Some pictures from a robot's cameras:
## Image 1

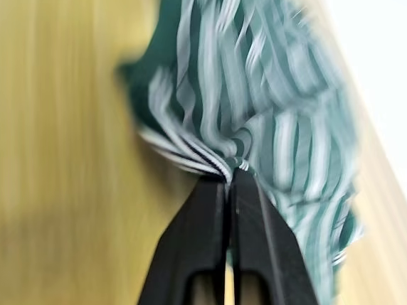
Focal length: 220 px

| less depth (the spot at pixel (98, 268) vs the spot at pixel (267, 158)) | The spot at pixel (98, 268). |
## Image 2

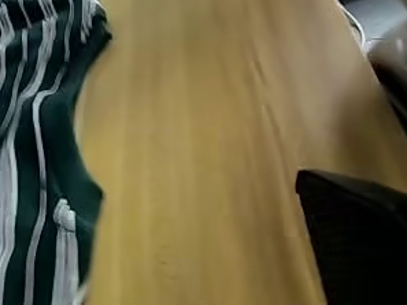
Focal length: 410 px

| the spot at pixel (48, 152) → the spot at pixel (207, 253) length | 0.099 m. |
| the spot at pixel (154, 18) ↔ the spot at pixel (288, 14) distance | 0.085 m. |
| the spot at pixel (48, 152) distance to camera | 0.207 m. |
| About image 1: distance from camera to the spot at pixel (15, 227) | 0.090 m. |
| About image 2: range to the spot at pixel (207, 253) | 0.166 m. |
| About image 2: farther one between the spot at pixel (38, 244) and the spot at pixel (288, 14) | The spot at pixel (288, 14). |
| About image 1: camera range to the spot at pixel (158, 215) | 0.125 m. |
